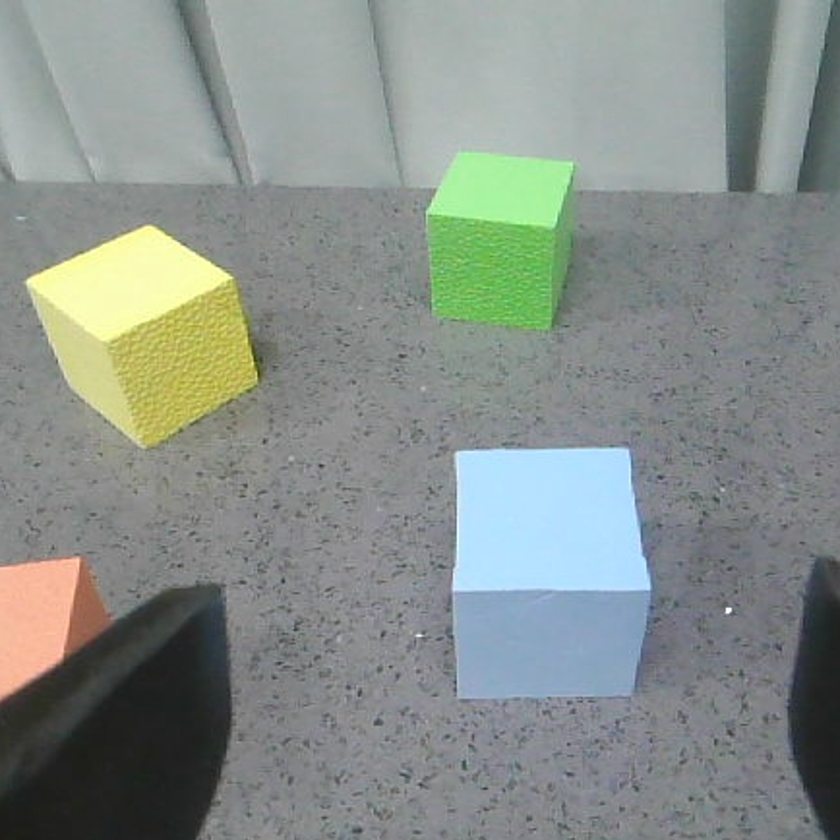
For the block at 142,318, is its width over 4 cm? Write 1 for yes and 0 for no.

1

